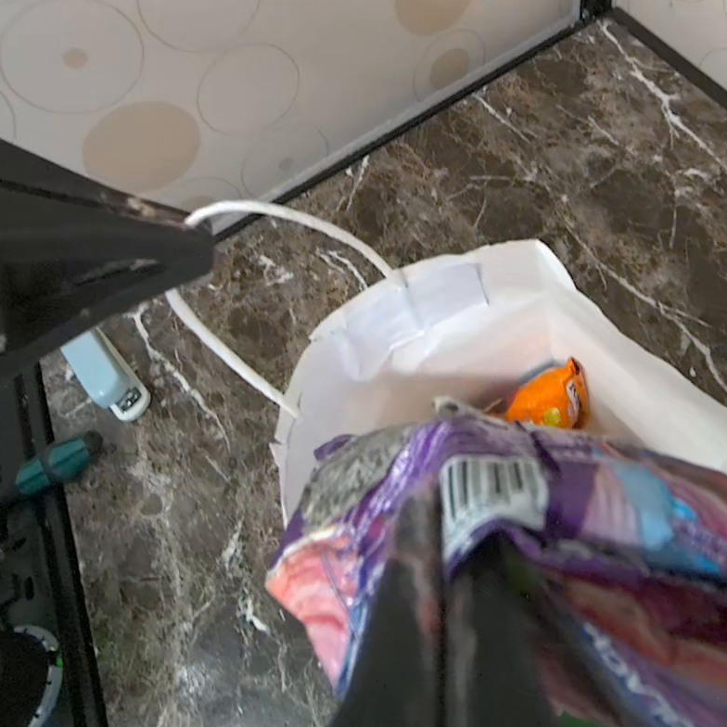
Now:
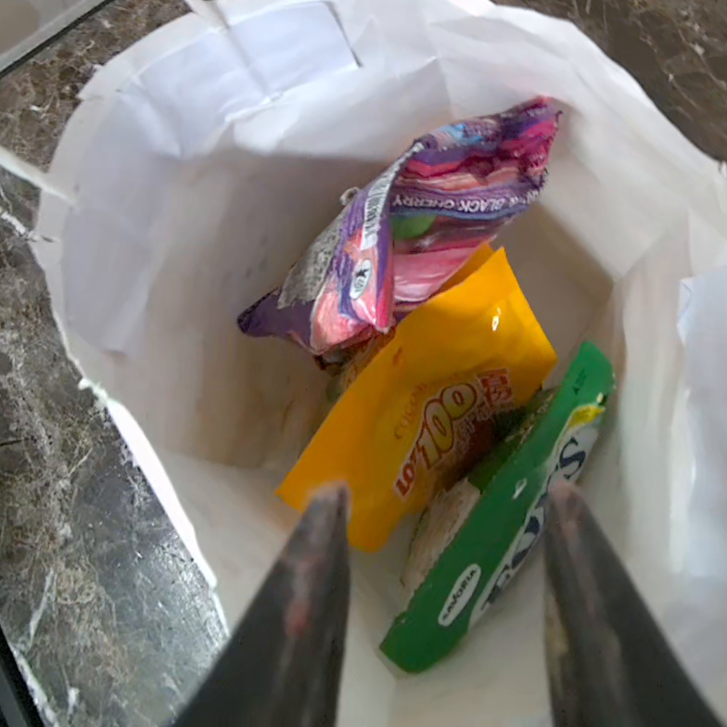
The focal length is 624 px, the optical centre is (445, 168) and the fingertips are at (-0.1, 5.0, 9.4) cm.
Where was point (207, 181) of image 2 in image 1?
[372, 395]
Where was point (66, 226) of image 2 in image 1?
[290, 433]
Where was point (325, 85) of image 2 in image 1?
[461, 319]
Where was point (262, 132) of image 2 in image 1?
[412, 355]
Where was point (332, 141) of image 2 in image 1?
[458, 361]
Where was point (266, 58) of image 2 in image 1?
[425, 302]
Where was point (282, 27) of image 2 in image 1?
[441, 281]
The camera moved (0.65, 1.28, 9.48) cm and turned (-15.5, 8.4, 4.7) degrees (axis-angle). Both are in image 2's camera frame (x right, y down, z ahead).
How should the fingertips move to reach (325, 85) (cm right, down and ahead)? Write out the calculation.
Same point in image 1: (461, 319)
Lens distortion: small, but non-square pixels can throw off triangulation
Estimated depth ≈ 23.3 cm
Right of the camera ≈ -4.5 cm
Down from the camera ≈ -2.9 cm
Offset = (right, down, depth) − fingertips = (-4.5, -2.9, 23.3) − (-0.1, 5.0, 9.4) = (-4.4, -7.9, 13.9) cm
If I closed now, would that point be between the fingertips? no
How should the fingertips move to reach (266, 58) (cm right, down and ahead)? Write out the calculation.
Same point in image 1: (425, 302)
Lens distortion: small, but non-square pixels can throw off triangulation
Estimated depth ≈ 21.6 cm
Right of the camera ≈ -6.2 cm
Down from the camera ≈ -3.6 cm
Offset = (right, down, depth) − fingertips = (-6.2, -3.6, 21.6) − (-0.1, 5.0, 9.4) = (-6.1, -8.6, 12.2) cm
If I closed now, would that point be between the fingertips? no
